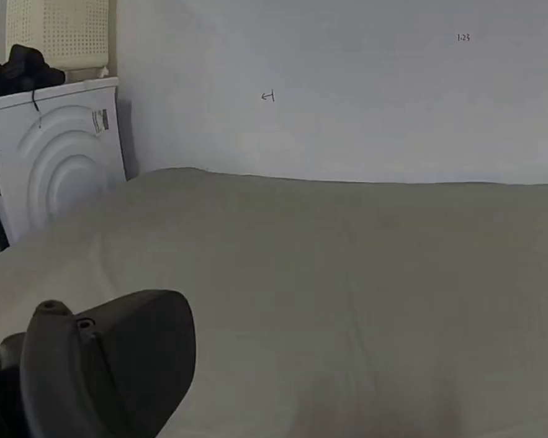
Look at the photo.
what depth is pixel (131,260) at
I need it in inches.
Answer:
roughly 28.5 in
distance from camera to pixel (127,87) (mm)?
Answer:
roughly 1356 mm
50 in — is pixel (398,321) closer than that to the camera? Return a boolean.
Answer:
true
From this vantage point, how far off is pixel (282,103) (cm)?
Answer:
roughly 114.2 cm
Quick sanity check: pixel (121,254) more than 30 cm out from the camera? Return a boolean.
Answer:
true
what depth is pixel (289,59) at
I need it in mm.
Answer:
roughly 1071 mm
